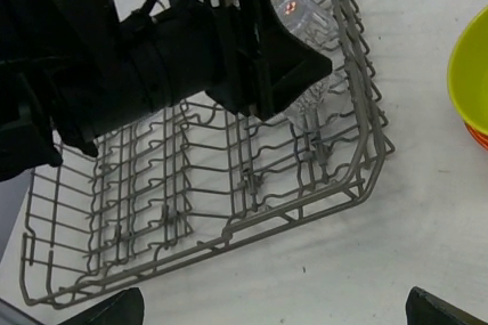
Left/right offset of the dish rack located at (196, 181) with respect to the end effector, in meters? 0.092 meters left to line up with the dish rack.
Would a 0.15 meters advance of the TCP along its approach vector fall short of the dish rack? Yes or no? yes
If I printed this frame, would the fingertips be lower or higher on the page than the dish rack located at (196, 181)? In the frame, the fingertips appear lower than the dish rack located at (196, 181).
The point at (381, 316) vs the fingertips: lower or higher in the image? The point at (381, 316) is lower in the image.
